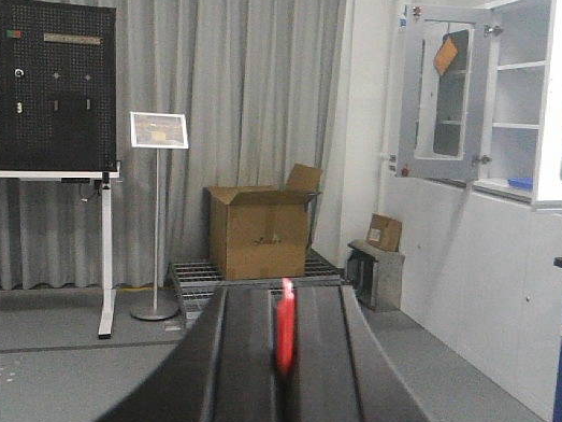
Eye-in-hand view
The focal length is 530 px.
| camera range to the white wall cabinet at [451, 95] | 269.9 centimetres |
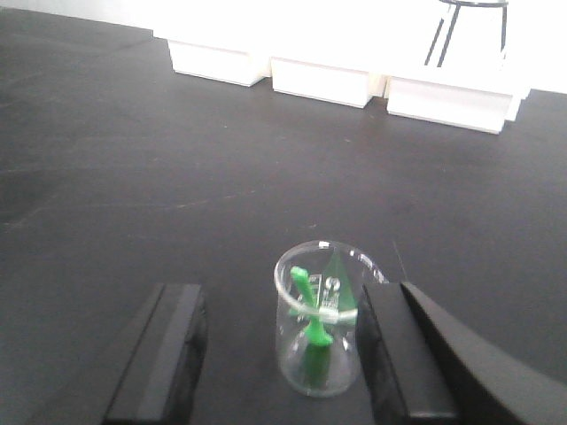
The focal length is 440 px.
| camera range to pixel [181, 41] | 59.9 centimetres |
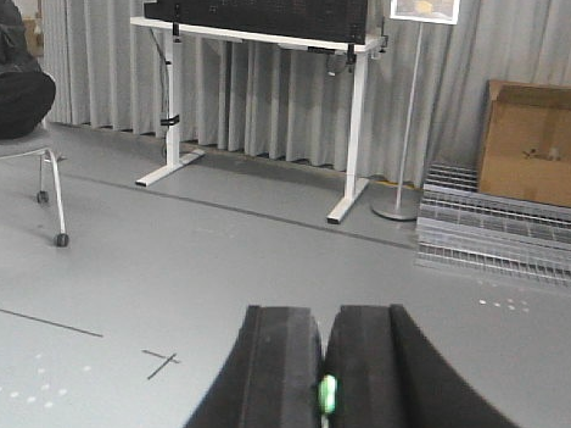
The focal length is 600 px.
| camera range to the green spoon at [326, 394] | 9.9 centimetres |
